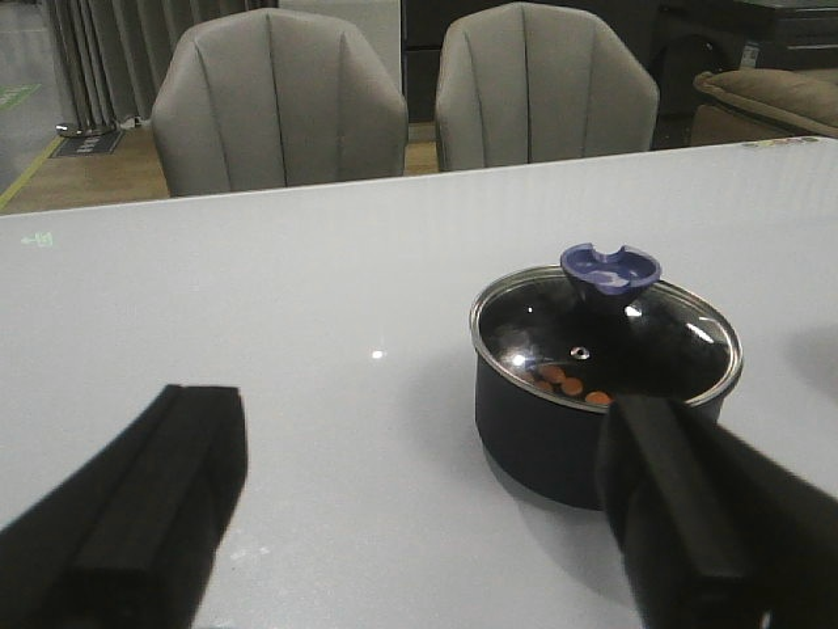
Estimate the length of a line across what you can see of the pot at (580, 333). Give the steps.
Real span ≈ 17.8 cm
Edges: (483, 443), (684, 289)
Span in pixels = √((684 - 483)² + (443 - 289)²) = 253 px
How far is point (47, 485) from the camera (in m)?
0.427
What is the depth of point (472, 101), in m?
1.282
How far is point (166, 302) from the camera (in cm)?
62.8
